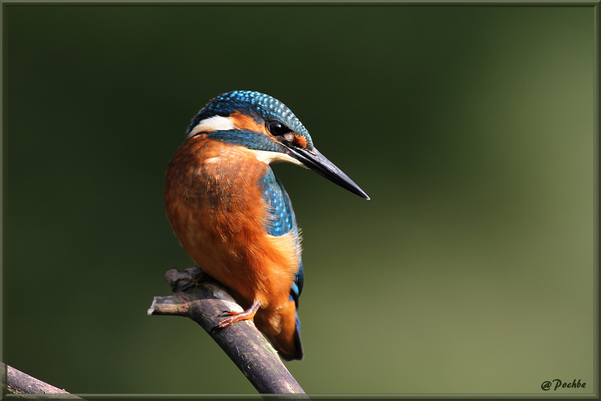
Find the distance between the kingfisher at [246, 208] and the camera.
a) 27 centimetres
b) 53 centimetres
a)

